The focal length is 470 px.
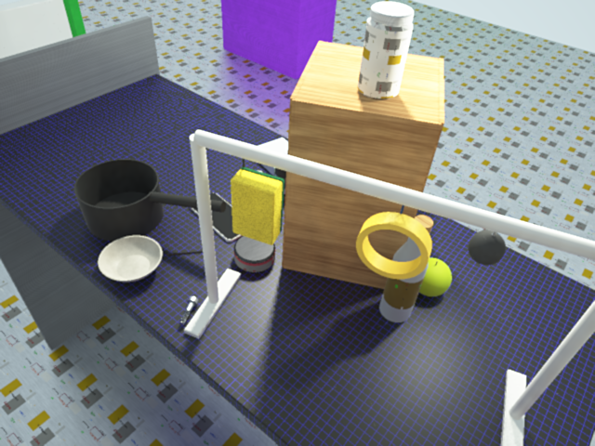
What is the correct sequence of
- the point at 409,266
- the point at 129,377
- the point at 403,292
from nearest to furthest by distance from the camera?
1. the point at 409,266
2. the point at 403,292
3. the point at 129,377

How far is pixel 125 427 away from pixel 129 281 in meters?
0.950

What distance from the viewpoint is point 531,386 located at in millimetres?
686

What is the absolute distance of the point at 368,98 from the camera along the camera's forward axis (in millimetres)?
724

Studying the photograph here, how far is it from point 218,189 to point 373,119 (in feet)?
1.779

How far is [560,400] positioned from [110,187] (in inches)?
39.14

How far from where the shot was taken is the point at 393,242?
85.0 cm

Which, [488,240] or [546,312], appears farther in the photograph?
[546,312]

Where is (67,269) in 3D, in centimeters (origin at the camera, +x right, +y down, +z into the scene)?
(-81.4, 16.6, 165.6)

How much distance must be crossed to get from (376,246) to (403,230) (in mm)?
297

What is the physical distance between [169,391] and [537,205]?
2.130 m

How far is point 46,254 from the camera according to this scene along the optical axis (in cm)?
155.2

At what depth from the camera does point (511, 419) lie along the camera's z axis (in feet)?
2.427

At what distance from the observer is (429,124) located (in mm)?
682

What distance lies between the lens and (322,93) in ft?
2.384

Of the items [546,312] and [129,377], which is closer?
[546,312]

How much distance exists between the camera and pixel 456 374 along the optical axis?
0.805m

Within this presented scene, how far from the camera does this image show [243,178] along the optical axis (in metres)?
0.620

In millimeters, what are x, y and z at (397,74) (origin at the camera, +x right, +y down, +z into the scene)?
(148, -220, 694)

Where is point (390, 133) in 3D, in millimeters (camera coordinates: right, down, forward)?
(141, -135, 705)

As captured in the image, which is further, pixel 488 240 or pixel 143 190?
pixel 143 190

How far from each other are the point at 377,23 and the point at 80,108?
3.436ft

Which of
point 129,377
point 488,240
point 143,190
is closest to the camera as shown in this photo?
point 488,240
